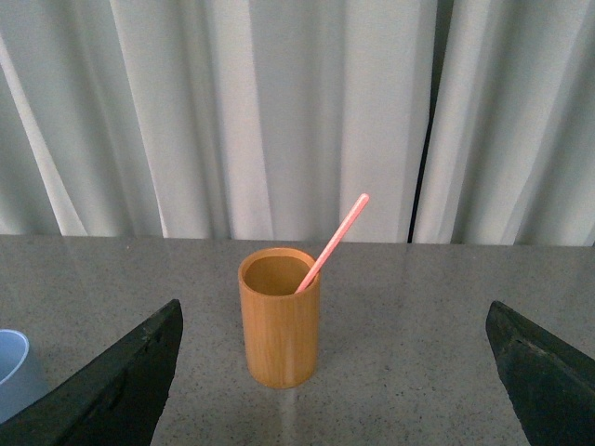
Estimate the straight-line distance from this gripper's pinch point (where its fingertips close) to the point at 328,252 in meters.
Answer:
0.241

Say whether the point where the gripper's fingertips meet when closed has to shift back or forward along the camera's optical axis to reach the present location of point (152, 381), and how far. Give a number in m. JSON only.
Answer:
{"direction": "back", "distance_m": 0.018}

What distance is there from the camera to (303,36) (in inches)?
19.49

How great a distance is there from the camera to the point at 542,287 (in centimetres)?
54.0

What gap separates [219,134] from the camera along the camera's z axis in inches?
23.12

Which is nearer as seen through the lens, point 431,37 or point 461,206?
point 431,37

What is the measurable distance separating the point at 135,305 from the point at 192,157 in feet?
0.800

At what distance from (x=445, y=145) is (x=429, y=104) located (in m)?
0.065

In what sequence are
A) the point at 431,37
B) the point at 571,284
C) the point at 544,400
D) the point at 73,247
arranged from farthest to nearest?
the point at 73,247 > the point at 571,284 > the point at 431,37 > the point at 544,400

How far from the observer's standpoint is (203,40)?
522 millimetres

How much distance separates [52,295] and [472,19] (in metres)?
0.680

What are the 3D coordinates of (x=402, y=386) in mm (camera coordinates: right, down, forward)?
(111, 170, 393)

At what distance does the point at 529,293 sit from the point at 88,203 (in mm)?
721

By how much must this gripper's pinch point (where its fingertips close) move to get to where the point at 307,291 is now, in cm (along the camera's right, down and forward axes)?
(0.1, 3.5, 23.4)

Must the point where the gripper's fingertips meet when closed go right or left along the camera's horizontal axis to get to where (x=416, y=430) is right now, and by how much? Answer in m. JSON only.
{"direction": "right", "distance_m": 0.105}

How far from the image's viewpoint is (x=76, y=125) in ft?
1.855

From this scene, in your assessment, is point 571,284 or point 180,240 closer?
point 571,284

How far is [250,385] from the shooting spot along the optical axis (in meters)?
0.396

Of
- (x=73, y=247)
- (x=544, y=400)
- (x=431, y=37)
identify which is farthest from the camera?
(x=73, y=247)

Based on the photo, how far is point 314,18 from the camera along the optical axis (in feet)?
1.614

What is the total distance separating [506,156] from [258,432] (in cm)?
52.0

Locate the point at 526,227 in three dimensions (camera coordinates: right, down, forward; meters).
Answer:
(0.410, -0.001, 0.658)

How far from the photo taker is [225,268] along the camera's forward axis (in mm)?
586

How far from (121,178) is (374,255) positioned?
18.47 inches

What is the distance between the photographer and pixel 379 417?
362mm

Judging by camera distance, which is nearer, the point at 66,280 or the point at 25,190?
the point at 66,280

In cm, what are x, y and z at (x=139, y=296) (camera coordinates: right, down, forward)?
(-22.6, 9.9, 52.8)
